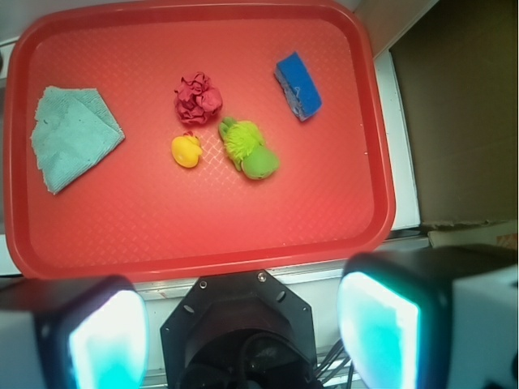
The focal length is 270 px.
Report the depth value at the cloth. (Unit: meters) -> I'd say 0.255 metres.
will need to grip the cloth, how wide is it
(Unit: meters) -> Around 0.086 metres across.
